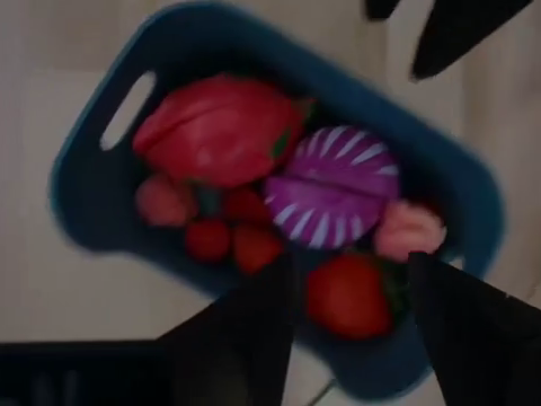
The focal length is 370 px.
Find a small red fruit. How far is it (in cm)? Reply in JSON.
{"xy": [206, 232], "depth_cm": 16.8}
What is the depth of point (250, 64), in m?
0.157
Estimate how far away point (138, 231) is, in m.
0.162
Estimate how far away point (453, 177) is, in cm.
15.2
